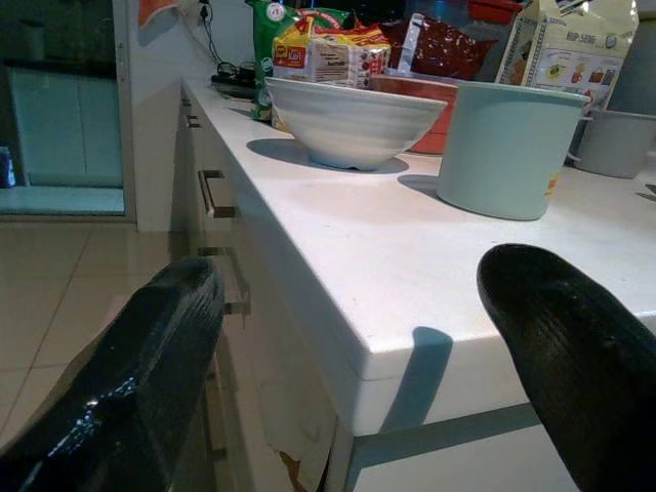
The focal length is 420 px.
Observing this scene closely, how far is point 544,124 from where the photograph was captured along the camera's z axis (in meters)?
0.247

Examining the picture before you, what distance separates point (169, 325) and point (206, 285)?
0.067 ft

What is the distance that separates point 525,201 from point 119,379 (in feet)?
0.875

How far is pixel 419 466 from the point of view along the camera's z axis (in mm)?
152

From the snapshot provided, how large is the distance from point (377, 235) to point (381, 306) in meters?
0.074

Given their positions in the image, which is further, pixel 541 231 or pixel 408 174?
pixel 408 174

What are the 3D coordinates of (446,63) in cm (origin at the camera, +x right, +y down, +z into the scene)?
(16.9, -25.3, 57.9)

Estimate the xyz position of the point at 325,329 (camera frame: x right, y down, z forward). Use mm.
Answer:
(-1, 31, 146)

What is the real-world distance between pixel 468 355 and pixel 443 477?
0.210ft

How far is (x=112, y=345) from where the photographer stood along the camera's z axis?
0.207 feet

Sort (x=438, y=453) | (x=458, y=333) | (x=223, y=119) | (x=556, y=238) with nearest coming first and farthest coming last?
(x=458, y=333) < (x=438, y=453) < (x=556, y=238) < (x=223, y=119)

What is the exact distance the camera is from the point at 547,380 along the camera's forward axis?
0.250 feet

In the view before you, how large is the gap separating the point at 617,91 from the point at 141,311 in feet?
2.503

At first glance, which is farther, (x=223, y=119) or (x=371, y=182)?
(x=223, y=119)

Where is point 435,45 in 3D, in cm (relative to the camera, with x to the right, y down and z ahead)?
(15.3, -27.8, 58.0)

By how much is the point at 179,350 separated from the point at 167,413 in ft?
0.034

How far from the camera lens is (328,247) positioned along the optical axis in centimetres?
18.6

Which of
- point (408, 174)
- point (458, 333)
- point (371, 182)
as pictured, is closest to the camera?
point (458, 333)

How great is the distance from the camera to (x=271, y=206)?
0.237m

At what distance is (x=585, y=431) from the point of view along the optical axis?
0.224ft

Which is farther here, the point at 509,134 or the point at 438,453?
the point at 509,134

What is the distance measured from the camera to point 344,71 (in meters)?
0.528

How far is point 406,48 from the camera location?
0.583 meters
